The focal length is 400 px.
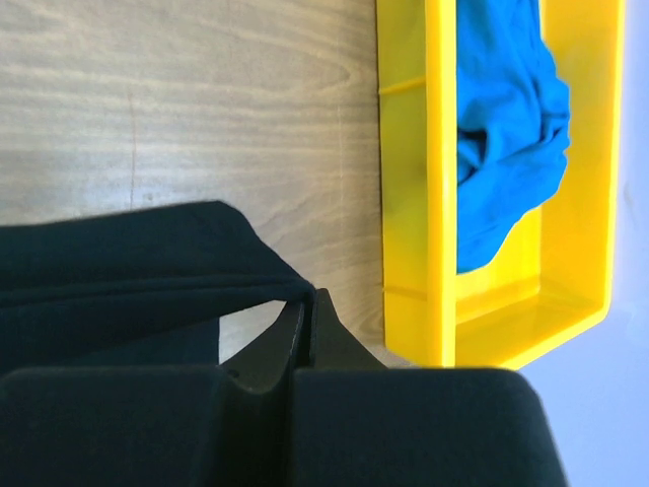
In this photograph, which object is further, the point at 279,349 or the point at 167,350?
the point at 167,350

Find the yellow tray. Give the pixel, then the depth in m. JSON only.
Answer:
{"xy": [406, 203], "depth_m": 0.247}

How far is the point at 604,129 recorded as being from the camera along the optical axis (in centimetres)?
34.8

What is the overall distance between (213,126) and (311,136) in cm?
6.0

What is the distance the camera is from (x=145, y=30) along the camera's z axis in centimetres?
17.7

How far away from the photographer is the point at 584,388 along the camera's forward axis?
40.7 cm

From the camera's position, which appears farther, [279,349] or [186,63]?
[186,63]

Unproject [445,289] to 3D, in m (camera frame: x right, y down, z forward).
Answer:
(0.065, 0.024, 0.220)

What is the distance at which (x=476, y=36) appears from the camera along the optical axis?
22.7 centimetres

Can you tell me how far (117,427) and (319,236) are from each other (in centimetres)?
21.4

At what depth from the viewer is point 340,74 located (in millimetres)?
243

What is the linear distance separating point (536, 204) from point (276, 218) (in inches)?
6.63

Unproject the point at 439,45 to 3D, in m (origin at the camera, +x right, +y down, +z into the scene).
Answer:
(0.058, -0.103, 0.203)

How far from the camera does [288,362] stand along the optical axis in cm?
8.2

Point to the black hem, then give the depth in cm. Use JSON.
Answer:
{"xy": [153, 255], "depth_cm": 18.1}

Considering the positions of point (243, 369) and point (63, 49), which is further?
point (63, 49)

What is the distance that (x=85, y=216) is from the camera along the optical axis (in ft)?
0.555

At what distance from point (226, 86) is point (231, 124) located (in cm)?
1.8

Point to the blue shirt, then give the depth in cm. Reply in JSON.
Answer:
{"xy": [502, 142], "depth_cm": 23.3}

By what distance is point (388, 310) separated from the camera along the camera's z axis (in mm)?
273
